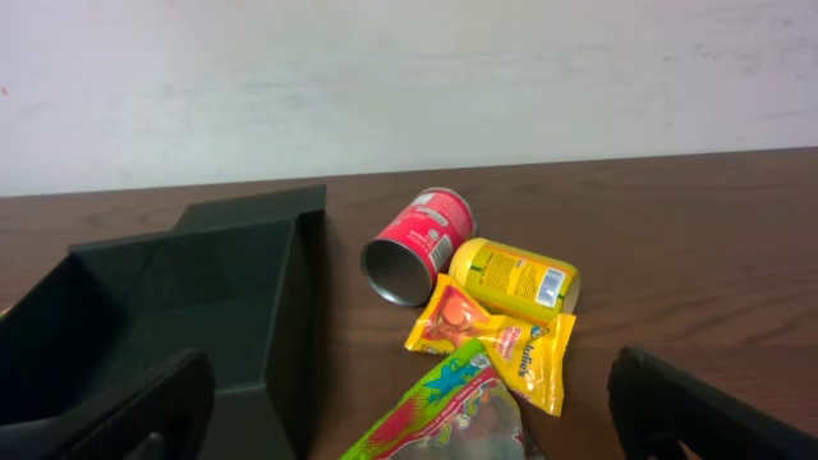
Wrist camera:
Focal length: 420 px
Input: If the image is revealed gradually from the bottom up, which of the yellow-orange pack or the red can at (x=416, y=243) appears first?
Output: the yellow-orange pack
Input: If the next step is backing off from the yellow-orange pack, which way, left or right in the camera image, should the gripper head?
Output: left
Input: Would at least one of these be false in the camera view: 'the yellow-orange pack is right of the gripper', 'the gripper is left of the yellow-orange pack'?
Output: no
